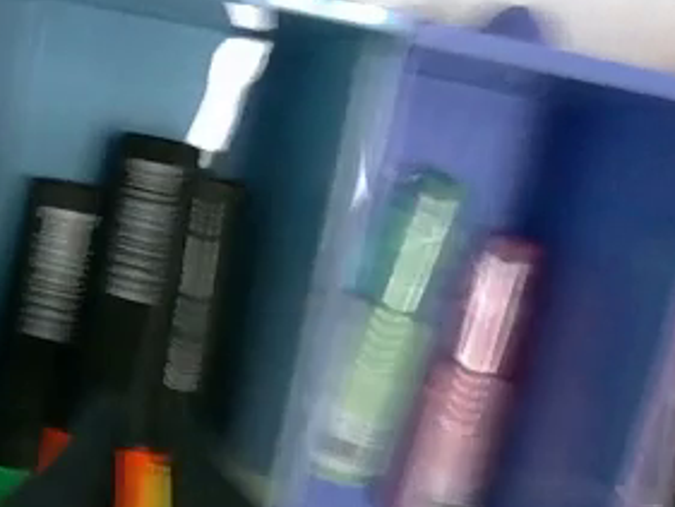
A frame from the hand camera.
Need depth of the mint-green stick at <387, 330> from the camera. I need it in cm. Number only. 24.7
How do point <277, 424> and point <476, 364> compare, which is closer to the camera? point <277, 424>
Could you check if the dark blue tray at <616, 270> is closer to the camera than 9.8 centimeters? No
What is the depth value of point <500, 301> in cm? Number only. 25.6
